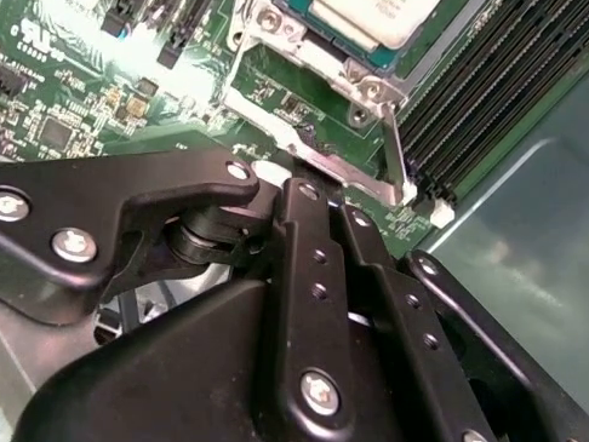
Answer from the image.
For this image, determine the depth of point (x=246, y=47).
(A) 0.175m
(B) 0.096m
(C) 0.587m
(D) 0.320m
(A) 0.175m
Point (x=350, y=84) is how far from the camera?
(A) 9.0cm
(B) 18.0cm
(B) 18.0cm
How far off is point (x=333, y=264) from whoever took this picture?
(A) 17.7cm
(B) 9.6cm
(B) 9.6cm
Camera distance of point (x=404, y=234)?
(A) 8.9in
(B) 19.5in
(A) 8.9in
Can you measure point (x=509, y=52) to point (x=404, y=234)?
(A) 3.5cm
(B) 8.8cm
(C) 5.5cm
(B) 8.8cm
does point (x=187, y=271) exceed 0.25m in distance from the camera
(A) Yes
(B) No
(B) No
